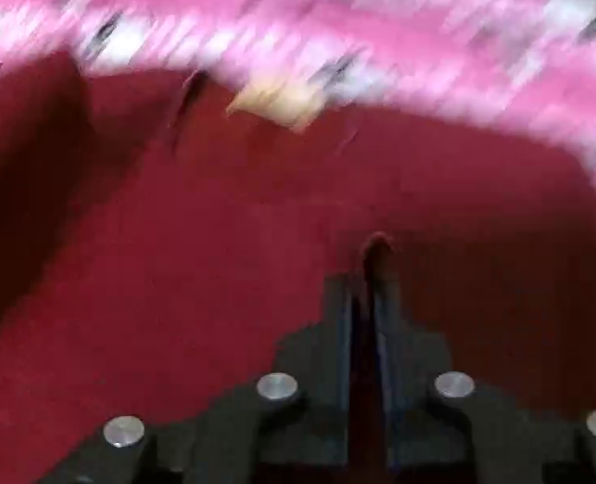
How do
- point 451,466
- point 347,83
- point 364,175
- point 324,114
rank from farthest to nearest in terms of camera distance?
point 347,83 > point 324,114 > point 364,175 > point 451,466

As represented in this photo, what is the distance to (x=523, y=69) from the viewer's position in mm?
270

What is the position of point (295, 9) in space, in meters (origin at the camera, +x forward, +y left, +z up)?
(0.311, 0.004, 0.159)

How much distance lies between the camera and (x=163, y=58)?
0.327 m

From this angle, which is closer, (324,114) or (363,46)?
(324,114)

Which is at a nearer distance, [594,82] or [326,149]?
[326,149]

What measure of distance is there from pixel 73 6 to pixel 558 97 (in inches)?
15.57

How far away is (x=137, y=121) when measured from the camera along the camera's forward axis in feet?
0.829

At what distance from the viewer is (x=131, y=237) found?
7.95 inches

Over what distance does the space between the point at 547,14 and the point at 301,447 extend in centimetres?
29.3

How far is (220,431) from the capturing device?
72 millimetres

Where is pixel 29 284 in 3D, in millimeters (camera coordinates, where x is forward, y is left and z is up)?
(189, 116, -22)

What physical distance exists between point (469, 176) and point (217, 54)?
20.0 cm

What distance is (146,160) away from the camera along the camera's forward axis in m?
0.233

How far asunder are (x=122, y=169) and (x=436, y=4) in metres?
0.211

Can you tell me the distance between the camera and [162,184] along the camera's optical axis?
222 millimetres

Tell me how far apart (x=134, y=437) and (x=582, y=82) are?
310 millimetres

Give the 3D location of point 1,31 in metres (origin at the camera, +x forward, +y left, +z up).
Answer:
(0.372, 0.288, 0.182)

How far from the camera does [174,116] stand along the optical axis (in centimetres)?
25.7

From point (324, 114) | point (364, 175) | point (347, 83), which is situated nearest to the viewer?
point (364, 175)

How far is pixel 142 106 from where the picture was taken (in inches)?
10.23

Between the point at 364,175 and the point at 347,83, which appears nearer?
the point at 364,175

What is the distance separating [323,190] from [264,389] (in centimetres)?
13.7
